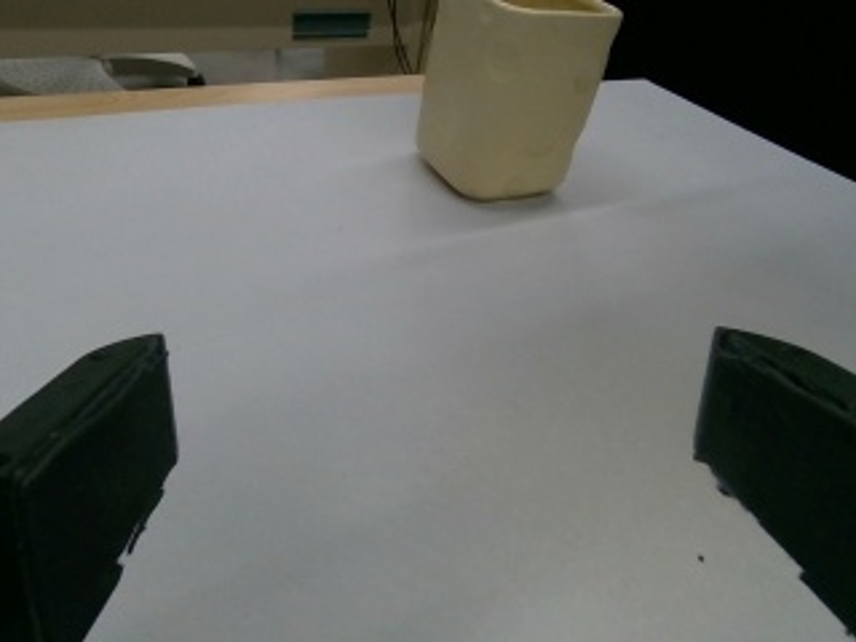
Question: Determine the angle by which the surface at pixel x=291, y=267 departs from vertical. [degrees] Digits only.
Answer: 90

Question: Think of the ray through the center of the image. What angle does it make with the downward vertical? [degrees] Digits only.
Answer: 50

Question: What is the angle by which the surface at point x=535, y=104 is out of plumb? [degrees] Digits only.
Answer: 1

